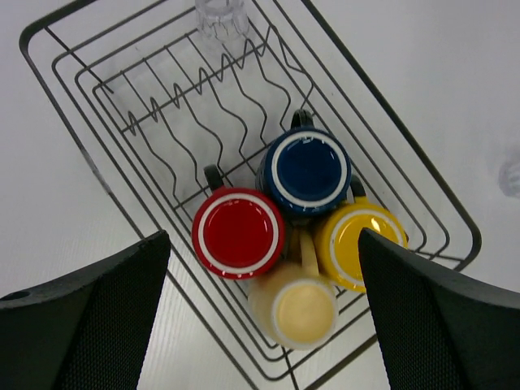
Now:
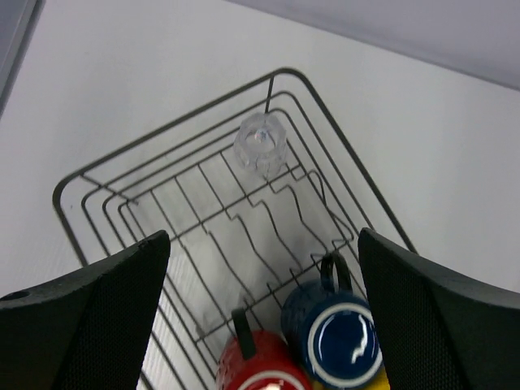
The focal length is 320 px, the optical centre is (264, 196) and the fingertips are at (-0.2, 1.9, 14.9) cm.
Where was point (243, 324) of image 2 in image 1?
[215, 176]
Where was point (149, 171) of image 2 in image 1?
[121, 57]
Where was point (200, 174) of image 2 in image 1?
[169, 56]
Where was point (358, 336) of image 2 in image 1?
[321, 161]
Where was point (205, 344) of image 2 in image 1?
[183, 209]
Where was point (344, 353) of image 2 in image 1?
[308, 177]
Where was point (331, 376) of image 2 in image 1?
[297, 198]
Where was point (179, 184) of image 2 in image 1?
[150, 67]
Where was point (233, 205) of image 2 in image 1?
[203, 82]
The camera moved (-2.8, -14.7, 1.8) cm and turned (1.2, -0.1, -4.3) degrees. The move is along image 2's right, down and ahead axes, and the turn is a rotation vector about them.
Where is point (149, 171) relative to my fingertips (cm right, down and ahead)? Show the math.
Same point in image 1: (121, 57)
Lens distortion: small
Without the rotation = (121, 57) rotated by (-1.2, 0.1, 4.3) degrees = (133, 55)
Disparity in y = 55 - 171 = -116 px
Pixels from centre = 55 - 196 = -141 px
Depth = (focal length * move down - pixels from centre * move ahead) / disparity = (320 * (-14.7) - (-141) * 1.8) / (-116) = (-4704 - (-253.8)) / (-116) = -4450.2 / (-116) = 38.4 cm
Right of the camera = (x - centre x) * depth / focal length = (149 - 264) * 38.4 / 320 = -13.8 cm
Down from the camera = (y - centre y) * depth / focal length = (171 - 196) * 38.4 / 320 = -3.0 cm
Offset = (right, down, depth) - fingertips = (-13.8, -3.0, 38.4) - (-0.2, 1.9, 14.9) = (-13.6, -4.9, 23.5) cm
Is that point where the fingertips would close? no
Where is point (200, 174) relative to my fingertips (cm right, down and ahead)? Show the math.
Same point in image 1: (169, 56)
Lens distortion: small
Without the rotation = (169, 56) rotated by (-1.2, 0.1, 4.3) degrees = (181, 57)
Disparity in y = 57 - 174 = -117 px
Pixels from centre = 57 - 196 = -139 px
Depth = (focal length * move down - pixels from centre * move ahead) / disparity = (320 * (-14.7) - (-139) * 1.8) / (-117) = (-4704 - (-250.2)) / (-117) = -4453.8 / (-117) = 38.1 cm
Right of the camera = (x - centre x) * depth / focal length = (200 - 264) * 38.1 / 320 = -7.6 cm
Down from the camera = (y - centre y) * depth / focal length = (174 - 196) * 38.1 / 320 = -2.6 cm
Offset = (right, down, depth) - fingertips = (-7.6, -2.6, 38.1) - (-0.2, 1.9, 14.9) = (-7.4, -4.5, 23.2) cm
Is that point where the fingertips would close? no
